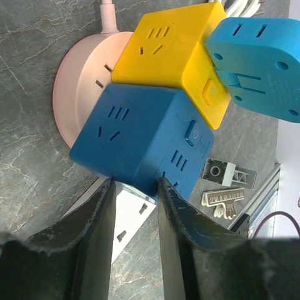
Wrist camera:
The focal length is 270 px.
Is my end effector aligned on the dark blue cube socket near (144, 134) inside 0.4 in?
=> Nope.
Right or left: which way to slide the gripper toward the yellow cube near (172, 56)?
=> Right.
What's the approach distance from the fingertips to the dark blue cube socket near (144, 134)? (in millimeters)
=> 19 mm.
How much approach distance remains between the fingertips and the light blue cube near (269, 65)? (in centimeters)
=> 3.4 cm.
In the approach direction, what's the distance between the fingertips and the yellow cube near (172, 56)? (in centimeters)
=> 6.0 cm.
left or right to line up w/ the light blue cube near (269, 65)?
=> Right.
